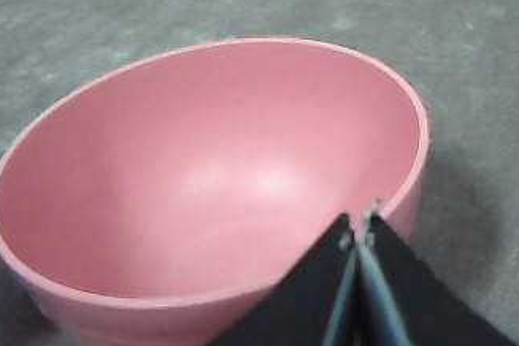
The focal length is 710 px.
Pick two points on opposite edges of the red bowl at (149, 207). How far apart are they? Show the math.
True span ≈ 14.5 cm
Edges: (23, 283), (399, 75)
Span in the image = √((399 - 23)² + (283 - 75)²) = 430 px
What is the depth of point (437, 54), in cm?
43.5
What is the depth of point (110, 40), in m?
0.486
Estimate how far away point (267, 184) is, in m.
0.321
